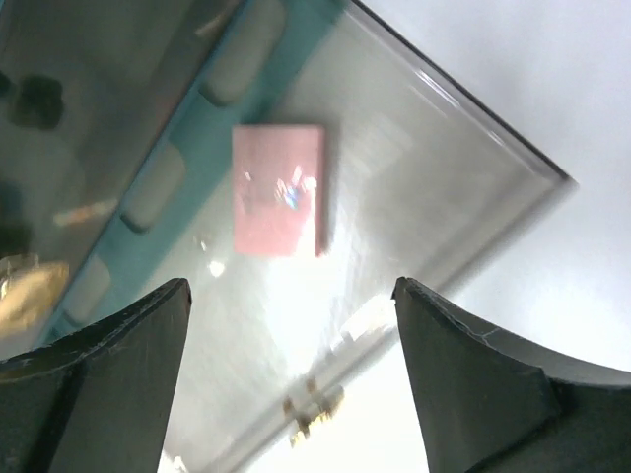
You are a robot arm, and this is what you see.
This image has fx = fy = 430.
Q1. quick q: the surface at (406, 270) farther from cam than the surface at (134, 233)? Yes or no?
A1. No.

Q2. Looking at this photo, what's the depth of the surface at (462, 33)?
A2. It's about 20.7 cm away.

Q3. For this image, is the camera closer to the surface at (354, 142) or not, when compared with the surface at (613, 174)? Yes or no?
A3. No.

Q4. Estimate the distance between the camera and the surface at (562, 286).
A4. 21.0 cm, roughly.

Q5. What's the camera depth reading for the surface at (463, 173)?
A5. The camera is 21.7 cm from the surface at (463, 173).

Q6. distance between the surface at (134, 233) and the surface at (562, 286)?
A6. Roughly 26.1 cm.

